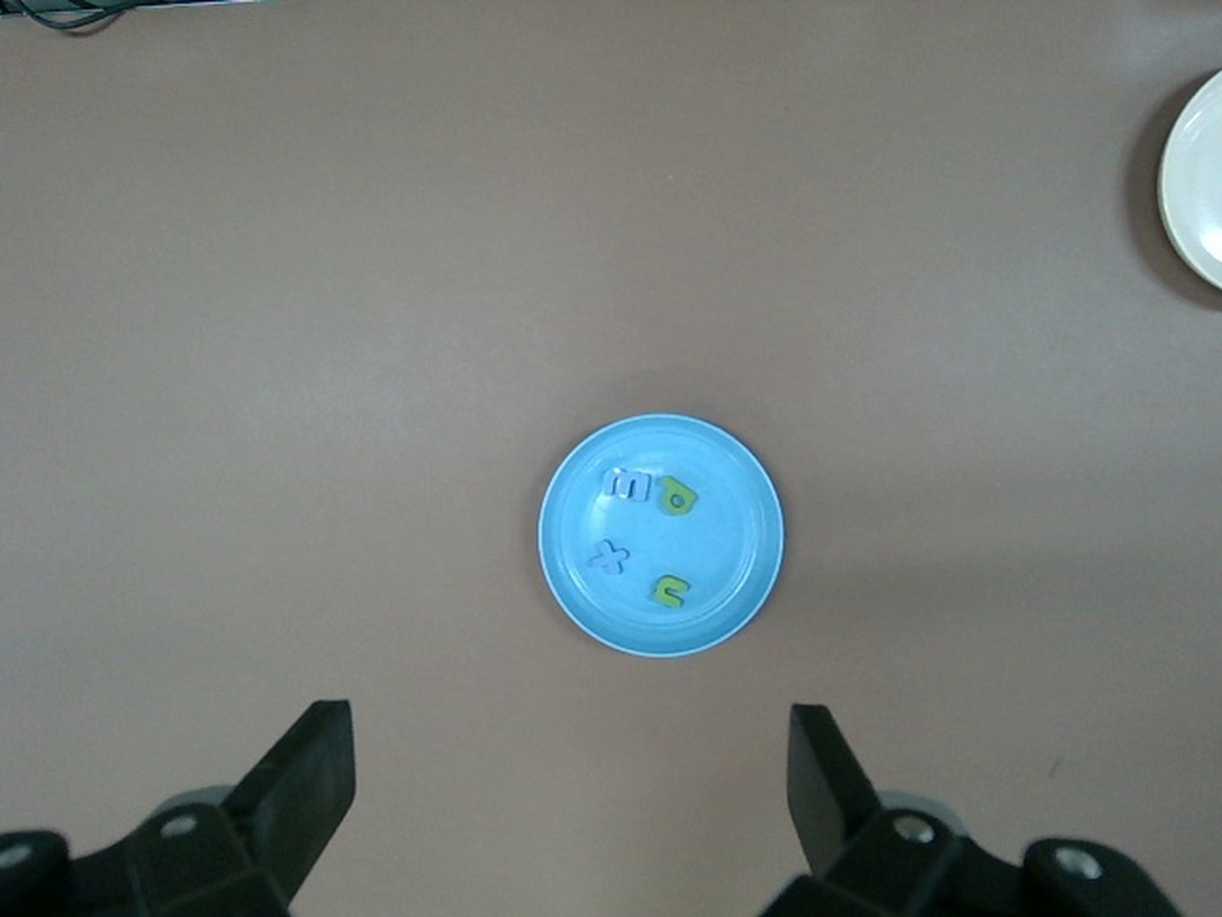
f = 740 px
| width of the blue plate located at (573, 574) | 8 inches |
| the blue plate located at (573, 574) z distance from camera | 24 inches |
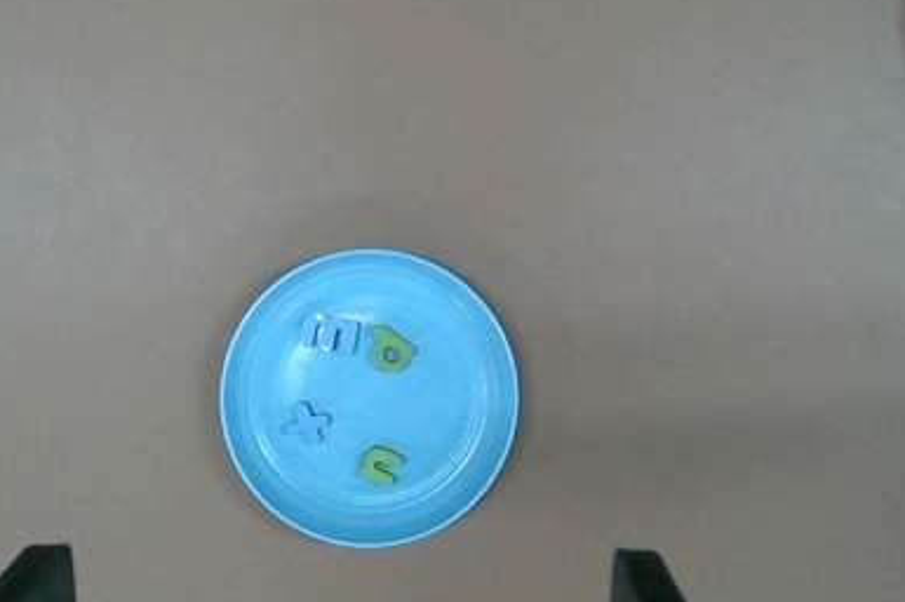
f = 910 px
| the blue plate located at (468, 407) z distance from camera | 25 inches |
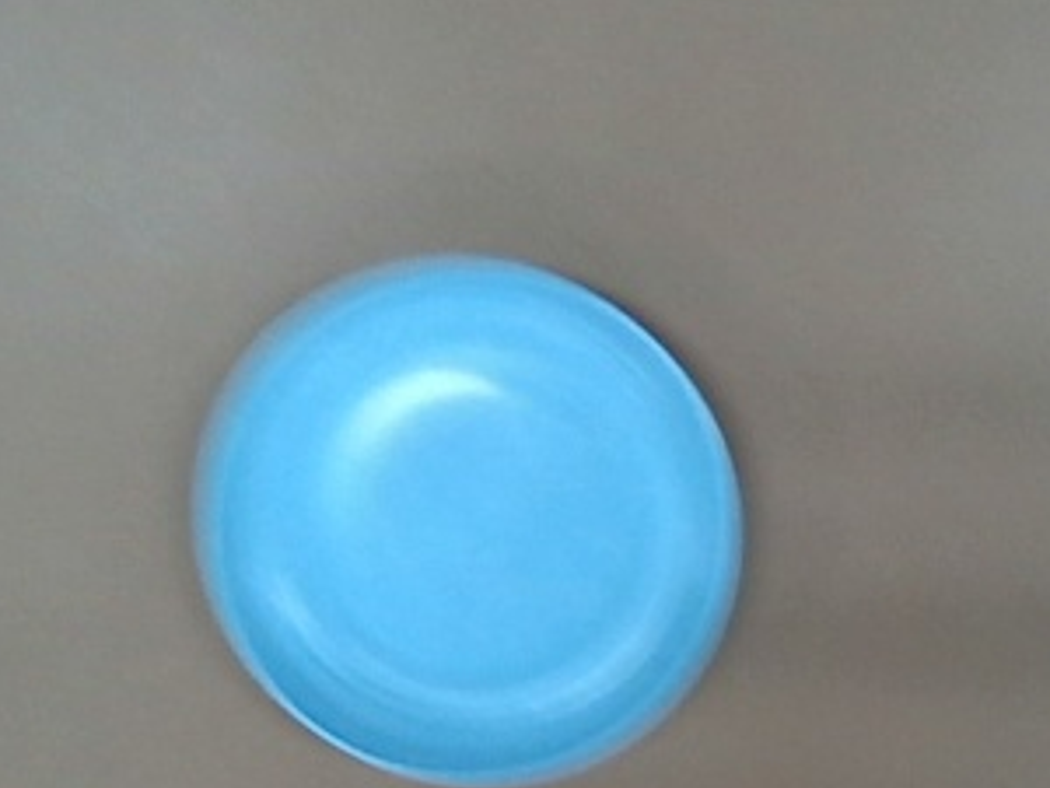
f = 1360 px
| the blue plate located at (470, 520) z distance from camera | 21 inches |
